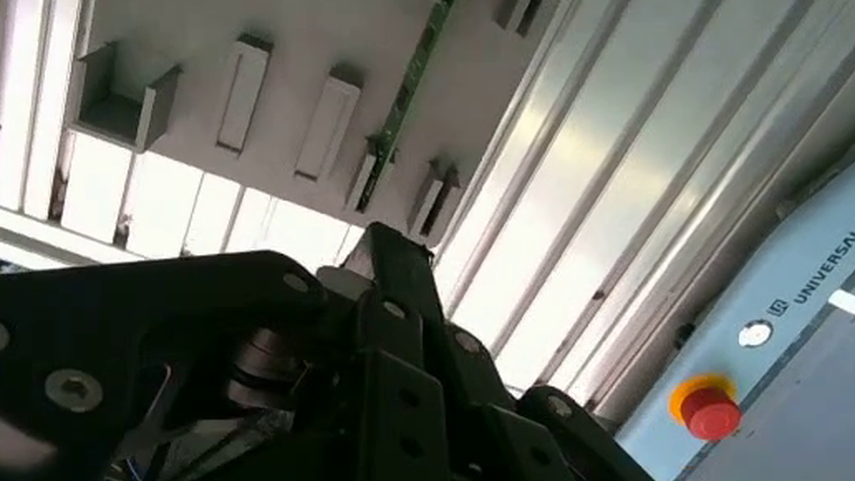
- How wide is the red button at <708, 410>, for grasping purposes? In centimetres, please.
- About 2.7 cm
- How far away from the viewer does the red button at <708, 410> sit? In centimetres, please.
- About 35.6 cm
